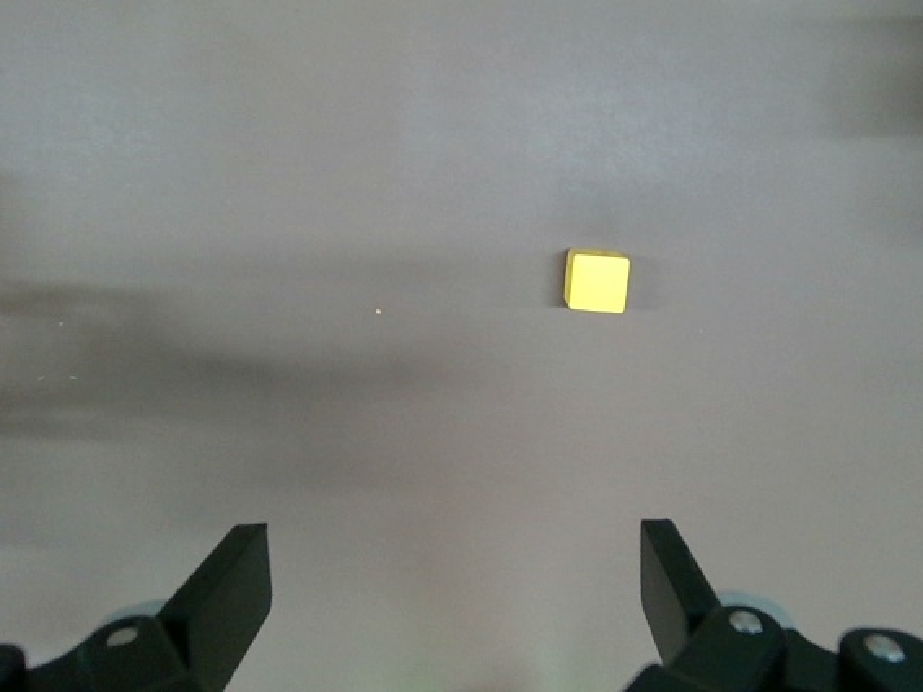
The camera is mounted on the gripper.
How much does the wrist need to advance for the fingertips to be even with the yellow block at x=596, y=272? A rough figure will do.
401 mm.

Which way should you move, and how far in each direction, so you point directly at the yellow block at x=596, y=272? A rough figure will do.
102 mm right, 41 mm up.

